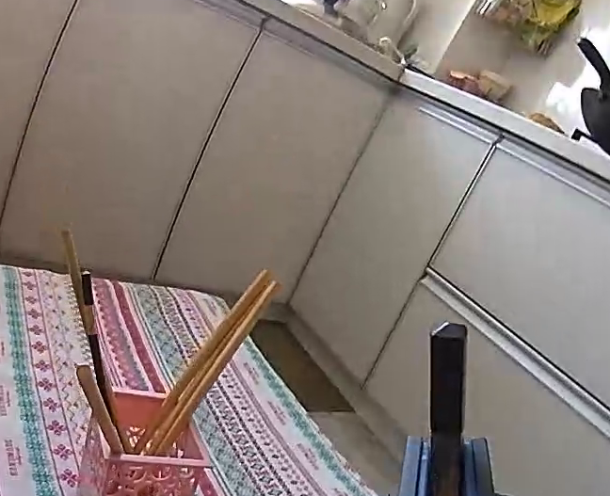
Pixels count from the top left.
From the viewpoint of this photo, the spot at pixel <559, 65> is 165.2cm away.
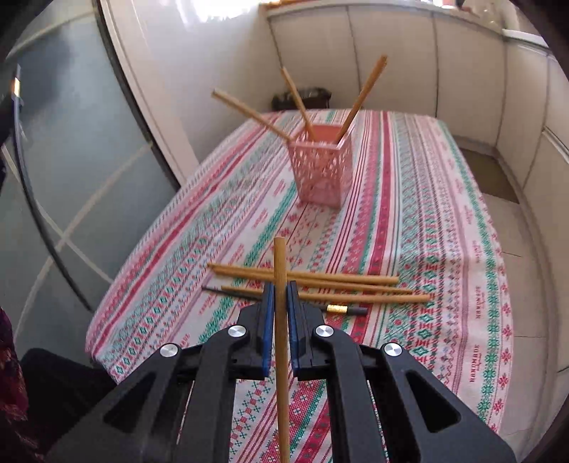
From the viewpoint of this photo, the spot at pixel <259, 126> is 60.5cm away.
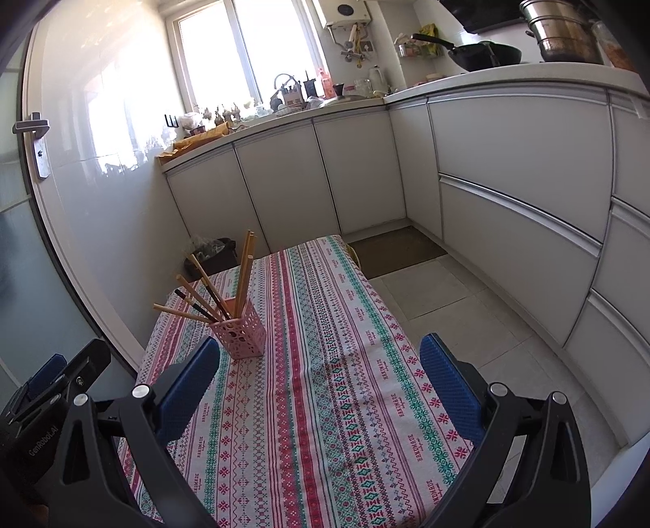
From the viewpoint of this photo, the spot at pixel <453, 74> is 99.0cm away.
